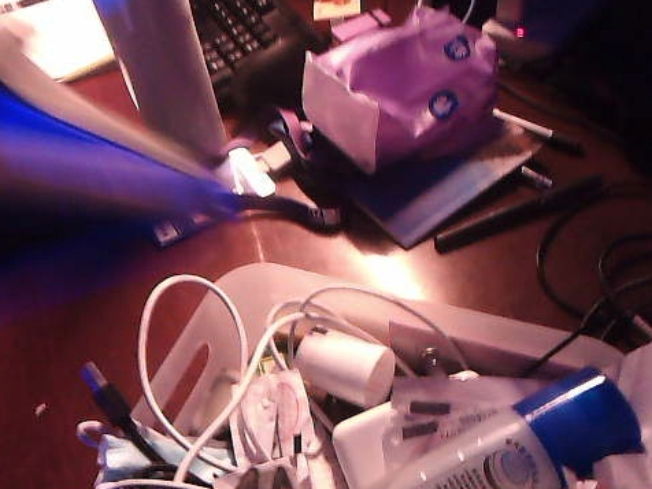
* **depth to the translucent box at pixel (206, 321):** 33.8 cm
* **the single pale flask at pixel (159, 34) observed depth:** 45.0 cm
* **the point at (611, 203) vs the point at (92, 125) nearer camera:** the point at (92, 125)
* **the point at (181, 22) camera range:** 45.6 cm
